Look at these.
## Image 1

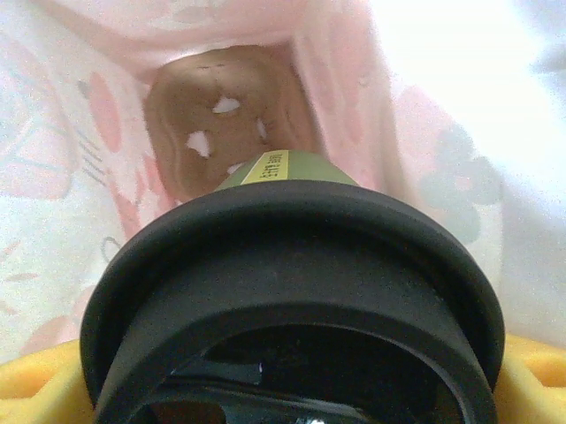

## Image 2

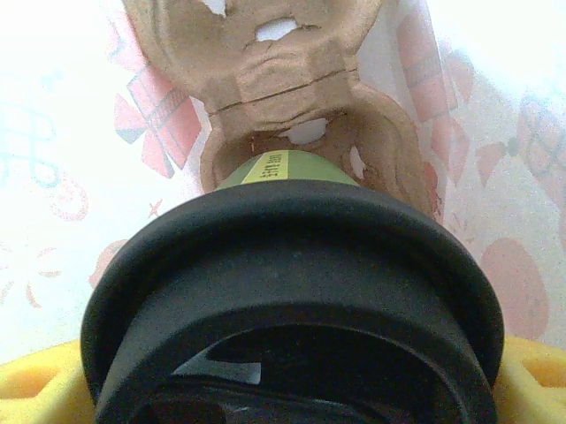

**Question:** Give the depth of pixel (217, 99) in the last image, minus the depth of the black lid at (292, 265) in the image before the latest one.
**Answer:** 93 millimeters

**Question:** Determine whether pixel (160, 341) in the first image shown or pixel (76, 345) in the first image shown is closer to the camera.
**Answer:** pixel (160, 341) in the first image shown

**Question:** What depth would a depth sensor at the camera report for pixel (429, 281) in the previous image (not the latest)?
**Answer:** 64 millimeters

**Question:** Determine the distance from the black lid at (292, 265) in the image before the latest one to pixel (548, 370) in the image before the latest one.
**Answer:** 55 millimeters

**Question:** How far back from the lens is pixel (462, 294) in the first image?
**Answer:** 63 millimeters

